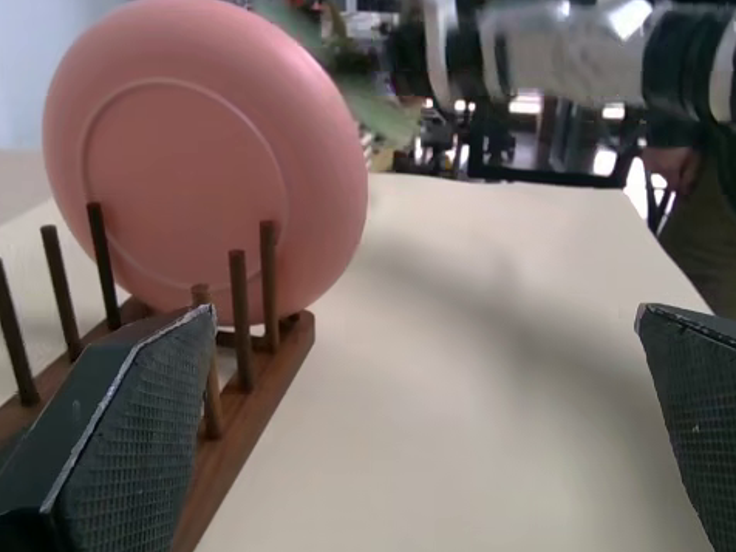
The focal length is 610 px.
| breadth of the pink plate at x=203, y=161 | 18.8 cm |
